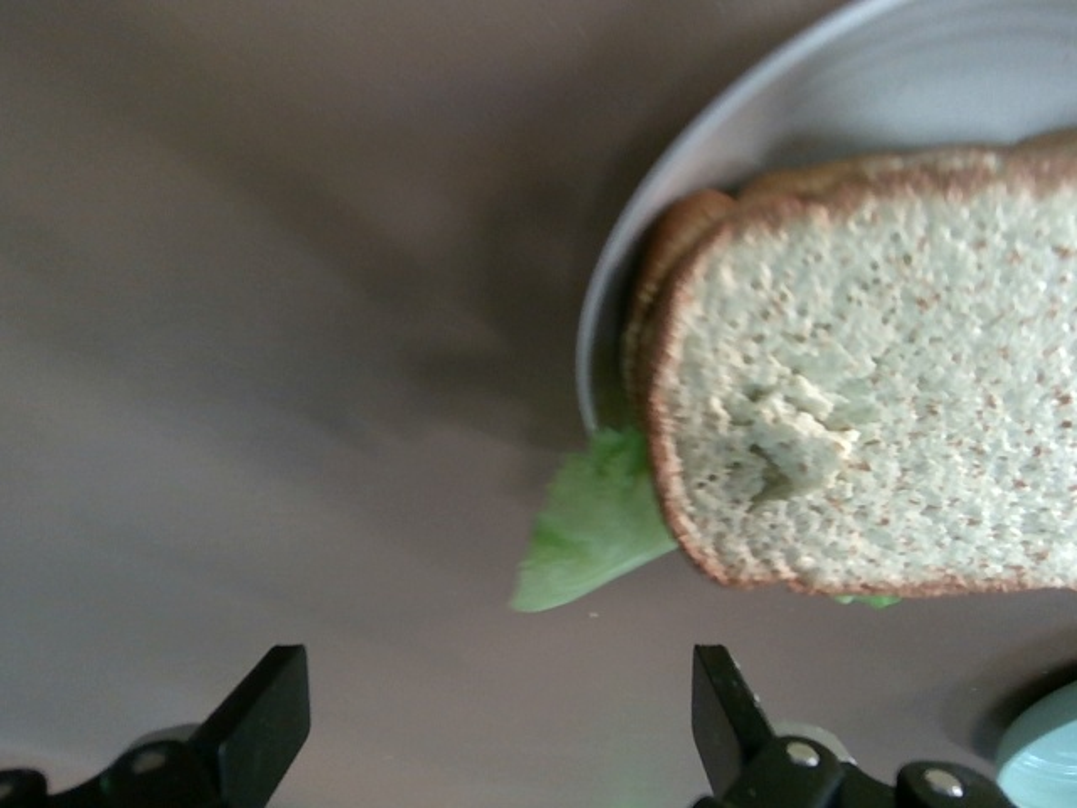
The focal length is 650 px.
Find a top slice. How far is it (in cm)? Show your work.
Pixel: (859, 421)
Opposite edges: (860, 174), (860, 591)
Size in pixels = 591 - 174 = 417 px
True size ≈ 11.3 cm
Depth = focal length · true size / size in pixels = 650 · 11.3 / 417 = 17.6 cm
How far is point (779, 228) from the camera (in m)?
0.149
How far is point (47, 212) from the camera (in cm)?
18.7
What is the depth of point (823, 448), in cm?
16.3
